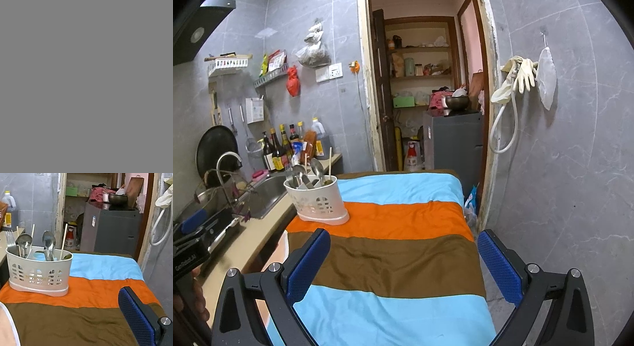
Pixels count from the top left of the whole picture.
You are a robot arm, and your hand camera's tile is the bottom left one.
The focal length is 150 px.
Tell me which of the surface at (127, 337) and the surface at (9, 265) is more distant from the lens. the surface at (9, 265)
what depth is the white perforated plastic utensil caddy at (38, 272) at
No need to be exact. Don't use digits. forty centimetres
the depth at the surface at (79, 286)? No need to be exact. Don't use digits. fifty-one centimetres
